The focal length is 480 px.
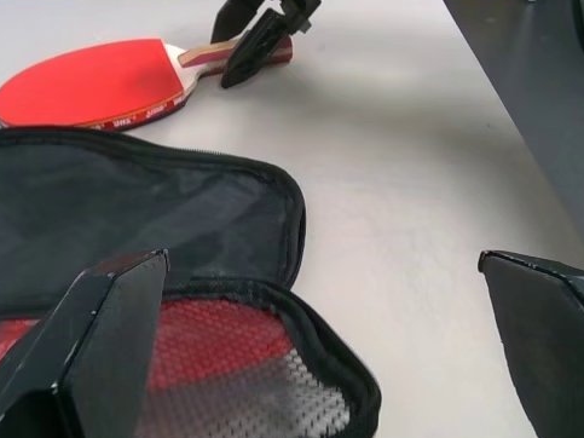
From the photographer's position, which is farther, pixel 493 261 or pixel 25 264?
pixel 25 264

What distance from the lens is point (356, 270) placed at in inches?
9.32

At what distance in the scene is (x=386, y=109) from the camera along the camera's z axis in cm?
35.2

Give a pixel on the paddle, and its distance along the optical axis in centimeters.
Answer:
[94, 82], 39.2 centimeters

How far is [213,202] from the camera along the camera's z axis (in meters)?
0.28

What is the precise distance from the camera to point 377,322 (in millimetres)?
213

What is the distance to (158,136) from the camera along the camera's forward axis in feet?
1.13

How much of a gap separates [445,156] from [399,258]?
0.10 metres

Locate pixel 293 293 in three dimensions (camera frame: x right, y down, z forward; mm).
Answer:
(0, 33, 208)

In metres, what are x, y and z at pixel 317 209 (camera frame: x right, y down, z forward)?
(0.014, -0.005, 0.272)

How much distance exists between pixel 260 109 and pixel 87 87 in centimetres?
14.7

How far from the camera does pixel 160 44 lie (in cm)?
44.0

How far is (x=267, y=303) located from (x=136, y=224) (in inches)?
4.07

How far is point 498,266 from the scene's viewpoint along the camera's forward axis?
99 millimetres

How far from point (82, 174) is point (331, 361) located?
8.28 inches

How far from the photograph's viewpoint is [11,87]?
39.7cm

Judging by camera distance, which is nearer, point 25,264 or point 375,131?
point 25,264

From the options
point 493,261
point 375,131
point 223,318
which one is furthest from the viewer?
point 375,131
